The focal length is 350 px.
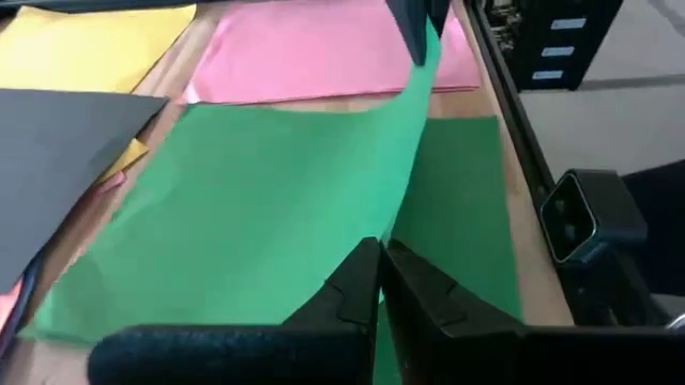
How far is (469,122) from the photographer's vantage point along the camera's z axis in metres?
0.310

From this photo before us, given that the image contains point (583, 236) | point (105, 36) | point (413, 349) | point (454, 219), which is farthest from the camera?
point (105, 36)

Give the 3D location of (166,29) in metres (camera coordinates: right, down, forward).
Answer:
(-0.248, -0.230, 0.477)

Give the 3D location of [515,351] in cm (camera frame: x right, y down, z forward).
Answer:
(1.8, 1.7, 3.6)

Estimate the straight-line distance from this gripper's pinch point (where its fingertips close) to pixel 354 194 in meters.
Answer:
0.158

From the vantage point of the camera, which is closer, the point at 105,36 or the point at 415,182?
the point at 415,182

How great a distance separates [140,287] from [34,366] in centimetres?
6.9

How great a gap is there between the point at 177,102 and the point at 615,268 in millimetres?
397

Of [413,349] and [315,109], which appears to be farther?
[315,109]

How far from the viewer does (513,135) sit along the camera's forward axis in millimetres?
299

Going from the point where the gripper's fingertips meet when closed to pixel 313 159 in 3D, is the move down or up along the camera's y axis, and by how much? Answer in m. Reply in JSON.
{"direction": "up", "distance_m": 0.049}

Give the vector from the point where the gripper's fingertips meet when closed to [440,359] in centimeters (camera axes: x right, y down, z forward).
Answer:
(0.6, 0.8, -5.2)

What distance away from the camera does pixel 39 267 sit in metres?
0.253

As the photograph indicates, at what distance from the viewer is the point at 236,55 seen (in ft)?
1.372

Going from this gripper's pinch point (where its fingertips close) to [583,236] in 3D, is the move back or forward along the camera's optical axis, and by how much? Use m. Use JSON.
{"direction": "forward", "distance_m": 0.079}

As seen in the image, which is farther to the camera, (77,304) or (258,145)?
(258,145)

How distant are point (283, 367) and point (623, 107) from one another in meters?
1.946

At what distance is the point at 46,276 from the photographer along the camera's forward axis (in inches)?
9.70

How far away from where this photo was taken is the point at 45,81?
0.417m

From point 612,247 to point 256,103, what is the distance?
1.037 feet

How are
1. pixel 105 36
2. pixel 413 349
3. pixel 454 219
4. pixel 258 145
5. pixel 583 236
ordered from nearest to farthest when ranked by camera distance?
pixel 413 349 → pixel 583 236 → pixel 454 219 → pixel 258 145 → pixel 105 36

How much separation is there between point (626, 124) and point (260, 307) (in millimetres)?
1765

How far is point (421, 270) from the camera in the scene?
0.082m

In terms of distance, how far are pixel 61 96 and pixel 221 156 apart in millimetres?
242

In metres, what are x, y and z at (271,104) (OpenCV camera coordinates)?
(-0.075, -0.092, 0.353)

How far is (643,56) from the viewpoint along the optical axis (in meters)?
1.707

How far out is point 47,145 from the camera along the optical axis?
33.5 cm
